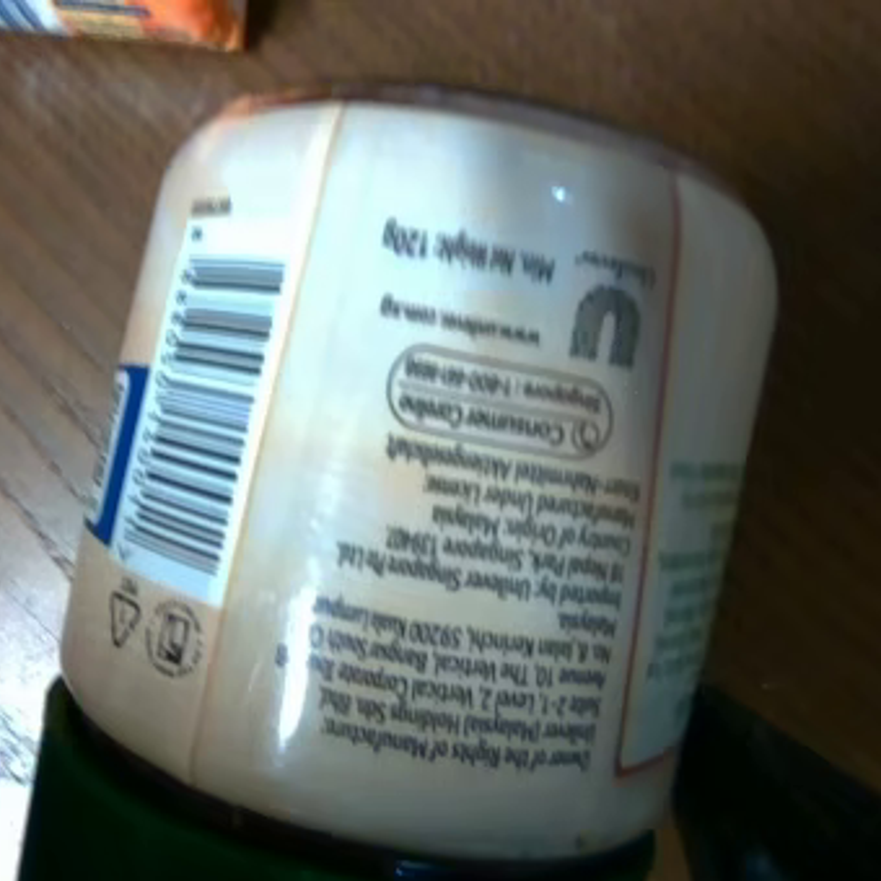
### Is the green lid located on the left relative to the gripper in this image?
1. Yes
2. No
1

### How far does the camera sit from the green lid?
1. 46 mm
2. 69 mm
2

